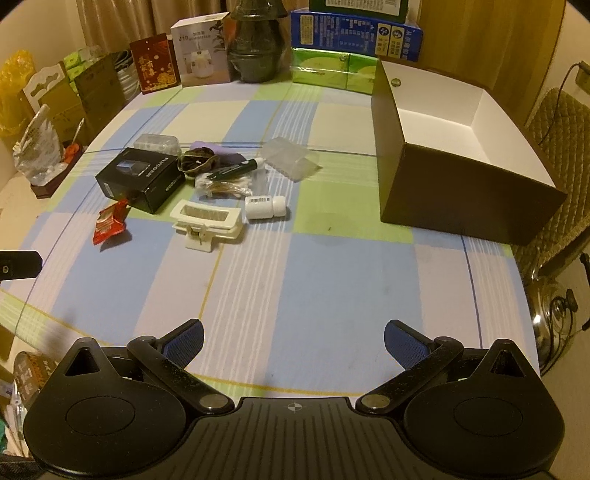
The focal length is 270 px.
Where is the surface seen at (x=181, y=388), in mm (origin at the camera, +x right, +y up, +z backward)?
(-29, -34, -61)

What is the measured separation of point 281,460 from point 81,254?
0.400 m

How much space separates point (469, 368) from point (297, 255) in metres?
0.241

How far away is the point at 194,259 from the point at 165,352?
0.226 metres

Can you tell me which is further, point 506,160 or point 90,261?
point 506,160

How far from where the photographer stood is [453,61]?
56.8 cm

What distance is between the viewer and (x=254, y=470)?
3.8cm

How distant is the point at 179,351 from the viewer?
0.099 meters

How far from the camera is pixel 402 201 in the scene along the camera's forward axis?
0.978 feet

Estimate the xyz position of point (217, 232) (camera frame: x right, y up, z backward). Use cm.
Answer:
(-8.5, 2.6, -30.0)

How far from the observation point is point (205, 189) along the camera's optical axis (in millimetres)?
344

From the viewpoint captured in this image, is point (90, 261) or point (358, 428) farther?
point (90, 261)

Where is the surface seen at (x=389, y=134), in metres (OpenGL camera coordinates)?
(0.120, 0.153, -0.309)

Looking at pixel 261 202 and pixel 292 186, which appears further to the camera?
pixel 292 186

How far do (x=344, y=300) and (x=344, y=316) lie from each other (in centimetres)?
1.8

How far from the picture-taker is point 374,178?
38.3 cm

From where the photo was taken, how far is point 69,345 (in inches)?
9.11

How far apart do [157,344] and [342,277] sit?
22.6cm

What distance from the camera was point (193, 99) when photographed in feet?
1.791

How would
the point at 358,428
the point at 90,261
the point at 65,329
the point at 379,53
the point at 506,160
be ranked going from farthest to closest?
the point at 379,53
the point at 506,160
the point at 90,261
the point at 65,329
the point at 358,428

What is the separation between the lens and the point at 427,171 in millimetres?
254

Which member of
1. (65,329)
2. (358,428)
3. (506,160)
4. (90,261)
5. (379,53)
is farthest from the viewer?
(379,53)

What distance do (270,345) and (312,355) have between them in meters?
0.040
